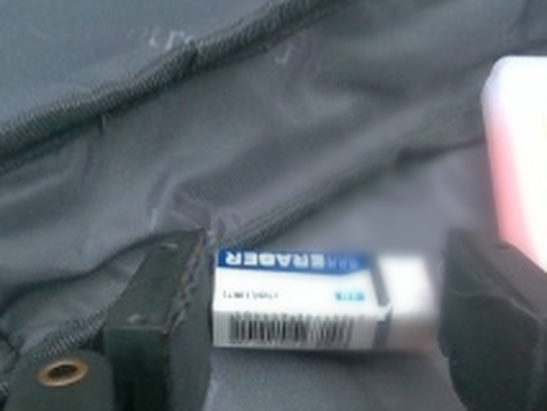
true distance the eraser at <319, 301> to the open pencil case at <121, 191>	2 in
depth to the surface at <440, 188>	5 in
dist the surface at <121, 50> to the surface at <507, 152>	3 in
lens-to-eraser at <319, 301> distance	3 in
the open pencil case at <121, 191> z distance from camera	5 in
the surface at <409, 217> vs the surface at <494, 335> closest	the surface at <494, 335>
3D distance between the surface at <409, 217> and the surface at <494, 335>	2 in
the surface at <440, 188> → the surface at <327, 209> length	1 in
